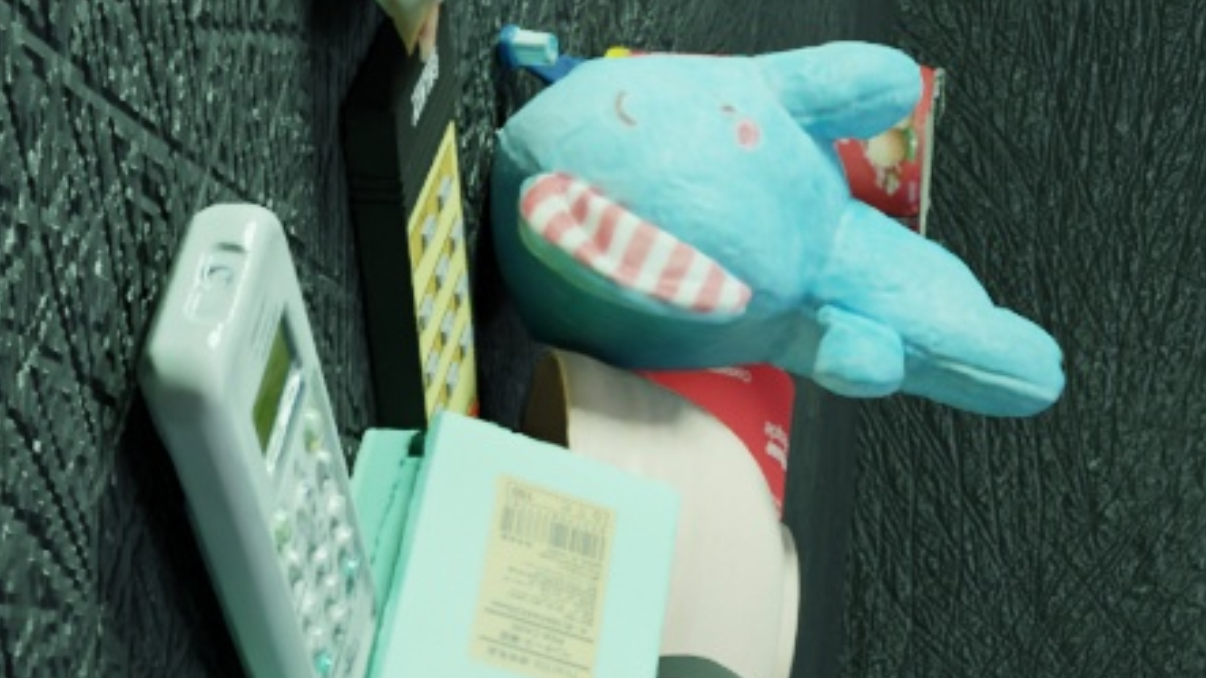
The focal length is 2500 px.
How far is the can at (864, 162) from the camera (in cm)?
90.3
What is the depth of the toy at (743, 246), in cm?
72.9
